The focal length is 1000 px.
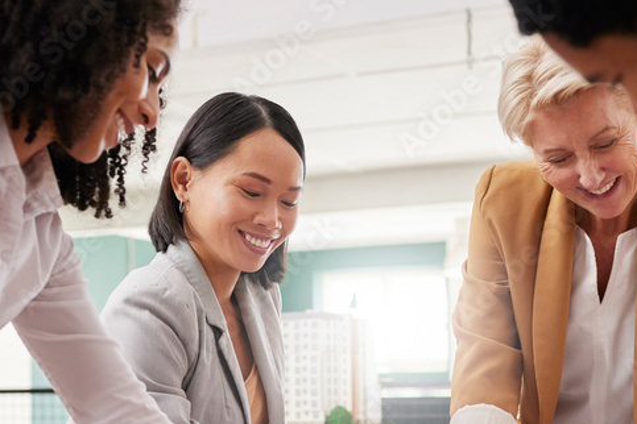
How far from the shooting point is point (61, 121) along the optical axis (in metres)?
0.96

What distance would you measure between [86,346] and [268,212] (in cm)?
57

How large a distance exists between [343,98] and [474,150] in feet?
6.08

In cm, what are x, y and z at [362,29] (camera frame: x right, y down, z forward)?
(22, -89, 496)

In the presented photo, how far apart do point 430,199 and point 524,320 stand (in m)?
6.77

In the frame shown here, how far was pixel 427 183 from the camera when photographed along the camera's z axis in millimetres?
8377

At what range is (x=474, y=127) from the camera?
23.0 ft

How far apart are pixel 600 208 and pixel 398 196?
6895mm

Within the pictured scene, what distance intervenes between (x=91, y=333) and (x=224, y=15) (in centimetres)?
388

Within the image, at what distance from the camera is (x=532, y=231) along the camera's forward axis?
1651 mm

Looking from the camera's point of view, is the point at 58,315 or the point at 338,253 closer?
the point at 58,315

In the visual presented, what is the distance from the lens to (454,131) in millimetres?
7100

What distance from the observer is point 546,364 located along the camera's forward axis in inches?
60.8

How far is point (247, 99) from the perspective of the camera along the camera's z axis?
1746 millimetres

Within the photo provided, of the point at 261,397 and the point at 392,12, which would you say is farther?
the point at 392,12

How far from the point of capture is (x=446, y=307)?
37.2 feet

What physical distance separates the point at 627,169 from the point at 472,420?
463 mm

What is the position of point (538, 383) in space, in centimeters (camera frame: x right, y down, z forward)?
(35, 27, 154)

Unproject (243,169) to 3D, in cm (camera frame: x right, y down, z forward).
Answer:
(-12, -7, 167)

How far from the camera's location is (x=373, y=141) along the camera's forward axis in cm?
740

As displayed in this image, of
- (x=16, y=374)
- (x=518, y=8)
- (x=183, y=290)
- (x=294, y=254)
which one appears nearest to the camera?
(x=518, y=8)

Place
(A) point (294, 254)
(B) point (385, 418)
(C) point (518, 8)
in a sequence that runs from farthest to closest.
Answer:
(A) point (294, 254), (B) point (385, 418), (C) point (518, 8)

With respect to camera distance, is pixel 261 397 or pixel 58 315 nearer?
pixel 58 315
